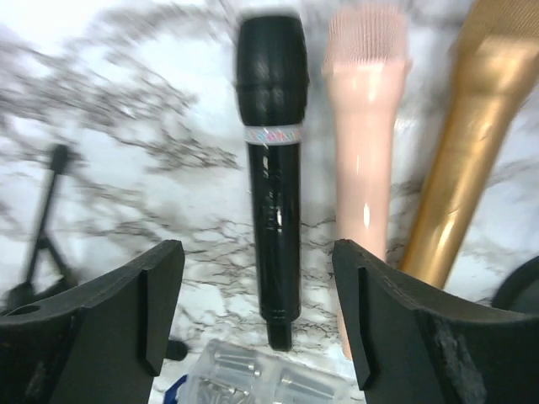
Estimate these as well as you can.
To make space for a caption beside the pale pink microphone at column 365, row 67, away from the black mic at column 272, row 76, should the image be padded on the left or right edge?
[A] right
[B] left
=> [A] right
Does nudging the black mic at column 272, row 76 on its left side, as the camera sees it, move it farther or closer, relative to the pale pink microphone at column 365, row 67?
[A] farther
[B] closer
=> [B] closer
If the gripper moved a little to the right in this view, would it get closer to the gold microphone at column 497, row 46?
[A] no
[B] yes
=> [B] yes
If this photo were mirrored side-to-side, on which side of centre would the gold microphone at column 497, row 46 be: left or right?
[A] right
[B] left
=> [B] left
